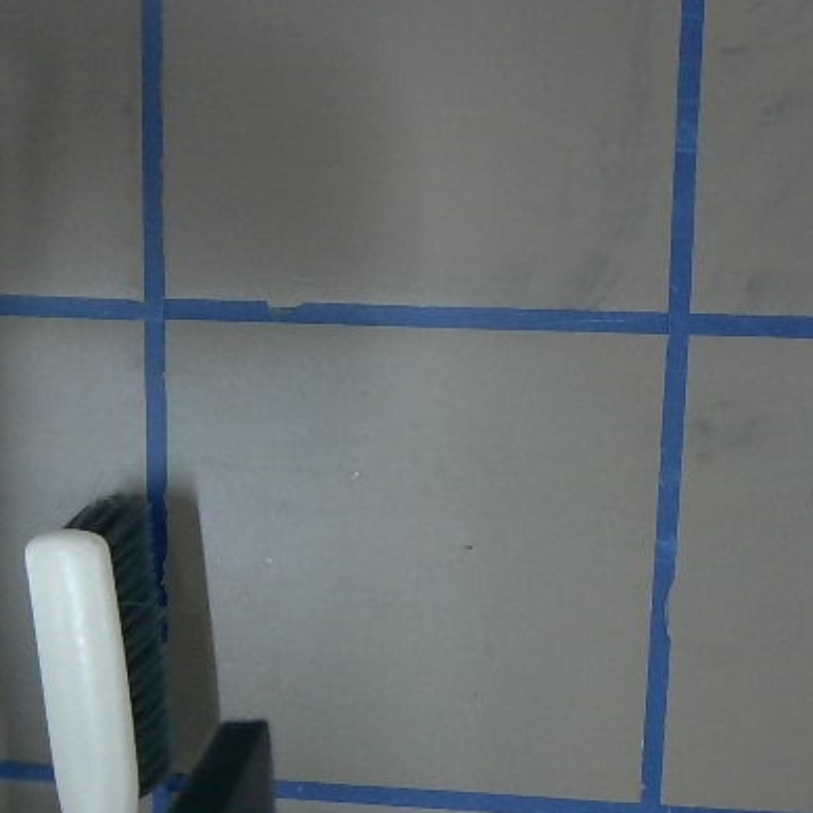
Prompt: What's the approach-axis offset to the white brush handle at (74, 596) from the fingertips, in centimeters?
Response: 25.4

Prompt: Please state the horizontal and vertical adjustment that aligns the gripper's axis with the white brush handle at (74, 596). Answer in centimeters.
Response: left 19.4, down 5.5

